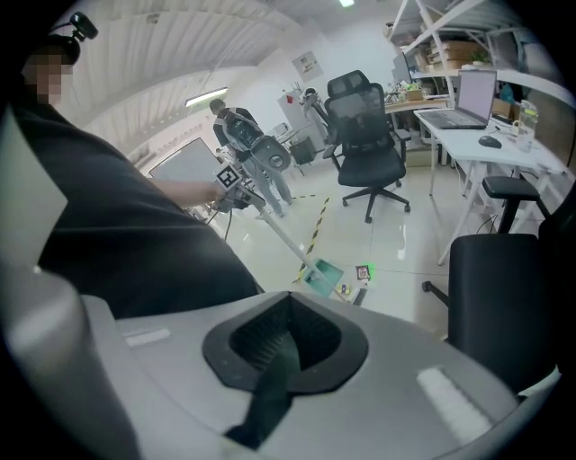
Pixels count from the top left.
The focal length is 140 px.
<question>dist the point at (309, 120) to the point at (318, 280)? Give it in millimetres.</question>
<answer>3113 mm</answer>
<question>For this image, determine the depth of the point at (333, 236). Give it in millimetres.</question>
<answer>1236 mm</answer>
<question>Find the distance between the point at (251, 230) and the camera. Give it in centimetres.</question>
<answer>211.7 cm</answer>
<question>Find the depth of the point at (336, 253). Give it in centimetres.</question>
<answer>110.3 cm</answer>
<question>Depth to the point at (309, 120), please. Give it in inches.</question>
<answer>98.2 in</answer>
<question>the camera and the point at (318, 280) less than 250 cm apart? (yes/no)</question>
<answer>yes</answer>
